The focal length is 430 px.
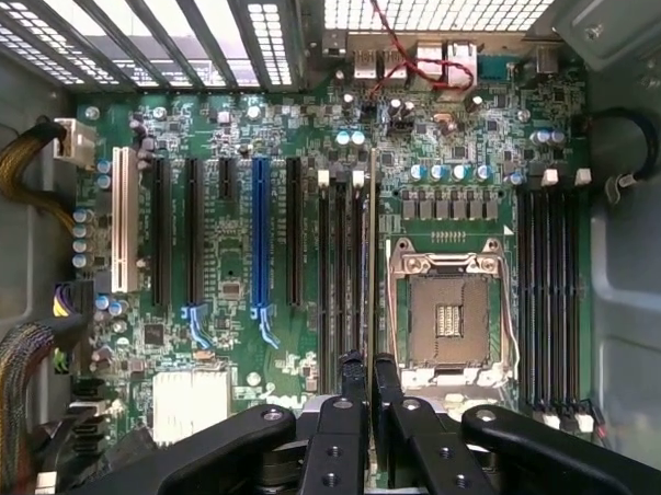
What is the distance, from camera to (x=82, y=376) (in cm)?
26.3

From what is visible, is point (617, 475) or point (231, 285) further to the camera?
point (231, 285)

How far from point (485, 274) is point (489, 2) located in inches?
5.87

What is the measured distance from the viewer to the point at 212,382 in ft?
0.847

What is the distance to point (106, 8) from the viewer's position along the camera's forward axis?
0.181 metres

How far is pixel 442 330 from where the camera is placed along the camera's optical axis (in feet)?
0.873

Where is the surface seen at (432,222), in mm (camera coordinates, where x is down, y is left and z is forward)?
(-15, -64, 269)

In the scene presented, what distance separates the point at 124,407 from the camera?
264 millimetres

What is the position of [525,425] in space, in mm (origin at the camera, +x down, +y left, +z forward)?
(41, -45, 98)

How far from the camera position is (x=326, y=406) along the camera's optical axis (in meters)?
0.112

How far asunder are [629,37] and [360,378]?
19.7cm

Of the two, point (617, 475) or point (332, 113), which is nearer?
point (617, 475)

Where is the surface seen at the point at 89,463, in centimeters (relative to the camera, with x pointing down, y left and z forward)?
(12.9, 14.4, 25.5)

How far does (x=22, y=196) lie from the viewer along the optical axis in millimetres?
218

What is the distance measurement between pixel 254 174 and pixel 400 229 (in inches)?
3.74

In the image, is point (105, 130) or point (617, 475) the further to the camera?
point (105, 130)

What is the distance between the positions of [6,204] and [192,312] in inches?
4.30

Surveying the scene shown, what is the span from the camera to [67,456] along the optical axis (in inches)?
9.91

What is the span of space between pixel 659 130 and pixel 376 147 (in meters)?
0.149

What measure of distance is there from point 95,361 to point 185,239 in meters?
0.089

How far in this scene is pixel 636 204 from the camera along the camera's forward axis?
23.6 cm
